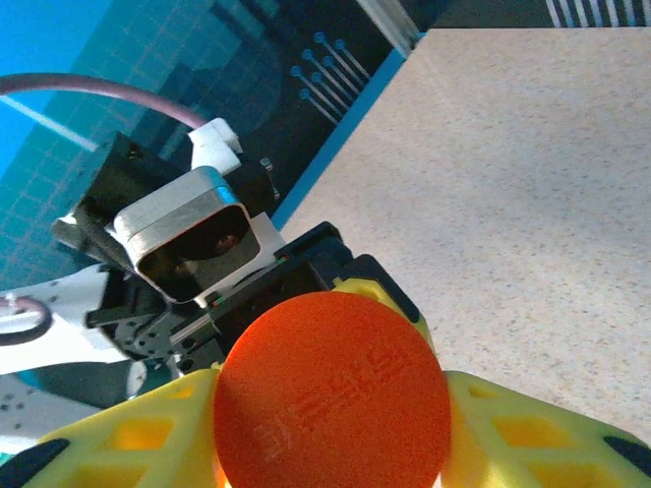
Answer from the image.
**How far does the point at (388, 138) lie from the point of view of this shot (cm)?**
It's 66.2 cm away.

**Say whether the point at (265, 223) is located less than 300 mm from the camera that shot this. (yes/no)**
yes

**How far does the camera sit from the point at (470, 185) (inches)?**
Around 19.8 in.

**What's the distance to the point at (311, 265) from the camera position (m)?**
0.188 m from the camera.

